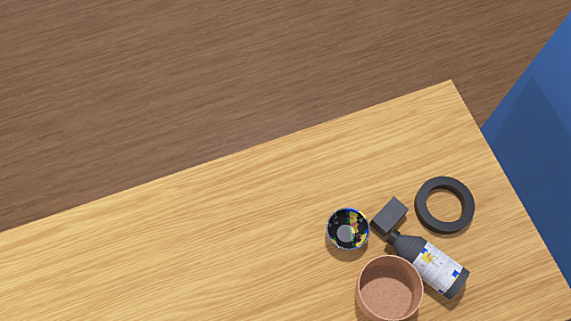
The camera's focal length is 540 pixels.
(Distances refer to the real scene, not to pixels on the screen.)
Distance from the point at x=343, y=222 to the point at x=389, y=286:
14.6cm
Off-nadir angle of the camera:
22 degrees
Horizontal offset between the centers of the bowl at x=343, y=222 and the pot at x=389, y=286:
13.0cm
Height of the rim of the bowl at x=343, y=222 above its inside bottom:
3.5cm
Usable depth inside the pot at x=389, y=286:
6.8cm
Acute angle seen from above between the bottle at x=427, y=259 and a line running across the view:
38 degrees
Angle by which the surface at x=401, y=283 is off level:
1 degree
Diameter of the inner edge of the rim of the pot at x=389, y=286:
10.8cm
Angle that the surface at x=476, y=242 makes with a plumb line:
90 degrees
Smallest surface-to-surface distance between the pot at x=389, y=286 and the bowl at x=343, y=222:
3.4cm
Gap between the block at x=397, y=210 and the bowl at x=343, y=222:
0.9cm
